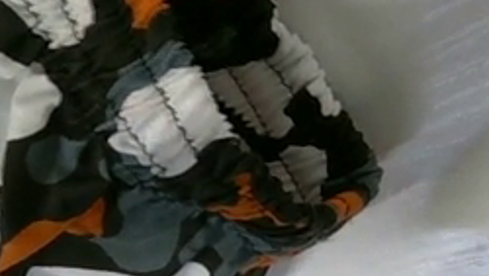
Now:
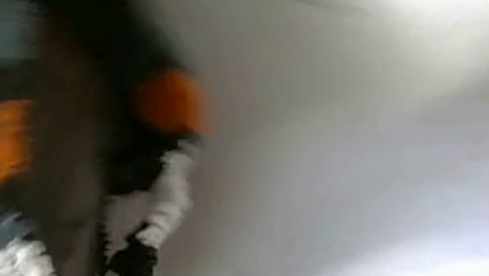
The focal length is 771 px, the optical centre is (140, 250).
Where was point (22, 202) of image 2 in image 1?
moved
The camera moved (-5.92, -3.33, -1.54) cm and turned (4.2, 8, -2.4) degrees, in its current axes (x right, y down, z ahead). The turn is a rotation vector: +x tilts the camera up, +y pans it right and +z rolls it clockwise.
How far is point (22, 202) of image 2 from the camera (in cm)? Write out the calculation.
In image 1: it moved, so can't triangulate
Depth ≈ 15.3 cm
